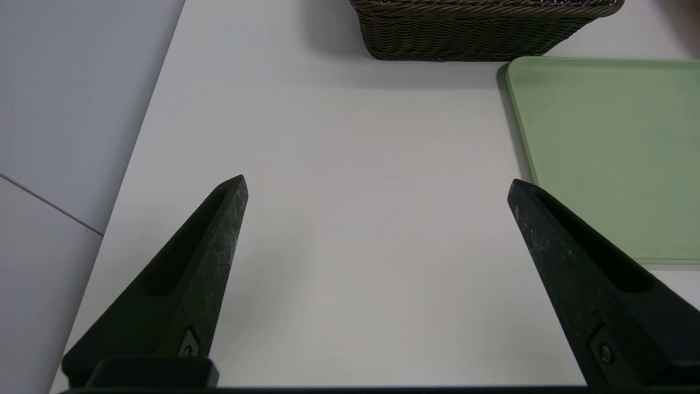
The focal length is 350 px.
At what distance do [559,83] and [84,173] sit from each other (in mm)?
527

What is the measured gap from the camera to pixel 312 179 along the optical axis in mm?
363

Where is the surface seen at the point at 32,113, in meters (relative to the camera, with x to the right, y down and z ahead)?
(-0.236, -0.064, 0.260)

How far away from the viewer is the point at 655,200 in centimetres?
35.9

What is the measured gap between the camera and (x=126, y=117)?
0.380 m

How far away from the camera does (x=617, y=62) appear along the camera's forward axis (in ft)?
1.453

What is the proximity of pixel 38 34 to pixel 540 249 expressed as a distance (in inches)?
14.19

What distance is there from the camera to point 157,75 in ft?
1.432

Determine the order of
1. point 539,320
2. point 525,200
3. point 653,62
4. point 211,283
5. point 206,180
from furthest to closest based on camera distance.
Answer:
point 653,62 → point 206,180 → point 539,320 → point 525,200 → point 211,283

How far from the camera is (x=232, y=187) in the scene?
0.113m

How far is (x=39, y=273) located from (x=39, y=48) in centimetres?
17.2

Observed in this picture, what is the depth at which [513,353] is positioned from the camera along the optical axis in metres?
0.291

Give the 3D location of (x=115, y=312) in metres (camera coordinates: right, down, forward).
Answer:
(-0.047, 0.023, 0.070)

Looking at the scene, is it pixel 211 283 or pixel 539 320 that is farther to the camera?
pixel 539 320

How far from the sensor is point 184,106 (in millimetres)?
403

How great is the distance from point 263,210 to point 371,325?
0.488ft

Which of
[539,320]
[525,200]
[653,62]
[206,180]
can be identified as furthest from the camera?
[653,62]

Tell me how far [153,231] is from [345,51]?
0.309 metres

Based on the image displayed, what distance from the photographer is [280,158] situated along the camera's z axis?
0.374 metres

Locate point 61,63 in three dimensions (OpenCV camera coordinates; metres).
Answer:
(-0.236, -0.111, 0.286)

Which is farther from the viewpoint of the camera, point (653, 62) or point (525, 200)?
point (653, 62)

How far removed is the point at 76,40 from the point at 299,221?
250mm

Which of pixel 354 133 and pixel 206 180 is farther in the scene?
pixel 354 133
